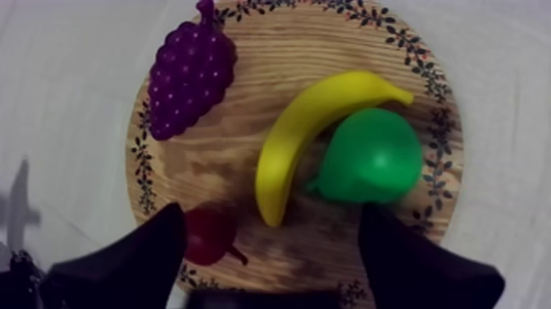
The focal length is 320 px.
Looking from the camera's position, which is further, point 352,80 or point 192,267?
point 192,267

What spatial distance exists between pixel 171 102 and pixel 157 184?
0.277ft

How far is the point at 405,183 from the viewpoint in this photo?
19.2 centimetres

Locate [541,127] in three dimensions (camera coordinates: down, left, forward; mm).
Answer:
(-24, -223, 210)

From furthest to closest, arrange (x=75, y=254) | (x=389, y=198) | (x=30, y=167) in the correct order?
(x=30, y=167)
(x=75, y=254)
(x=389, y=198)

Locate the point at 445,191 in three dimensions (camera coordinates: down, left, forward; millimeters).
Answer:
(28, -122, 220)

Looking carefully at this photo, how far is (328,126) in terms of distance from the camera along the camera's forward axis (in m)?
0.25

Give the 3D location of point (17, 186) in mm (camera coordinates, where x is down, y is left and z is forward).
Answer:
(50, 422, 372)

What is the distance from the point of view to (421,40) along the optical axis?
0.760 feet

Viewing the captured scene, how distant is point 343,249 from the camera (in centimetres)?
24.3

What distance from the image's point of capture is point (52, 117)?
1.168ft

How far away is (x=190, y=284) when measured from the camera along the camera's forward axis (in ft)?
0.87

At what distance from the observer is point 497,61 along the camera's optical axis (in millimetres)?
224

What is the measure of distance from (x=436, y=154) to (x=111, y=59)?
0.36 meters

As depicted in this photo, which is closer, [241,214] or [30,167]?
[241,214]

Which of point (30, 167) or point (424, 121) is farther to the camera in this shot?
point (30, 167)

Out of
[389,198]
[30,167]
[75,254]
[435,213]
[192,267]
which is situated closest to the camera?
[389,198]

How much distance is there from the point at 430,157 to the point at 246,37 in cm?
19.1

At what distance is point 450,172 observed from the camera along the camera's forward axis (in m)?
0.22

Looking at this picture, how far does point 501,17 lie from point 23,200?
2.126ft

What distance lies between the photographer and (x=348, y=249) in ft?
0.79

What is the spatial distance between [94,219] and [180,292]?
14.0cm

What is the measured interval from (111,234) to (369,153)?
287mm
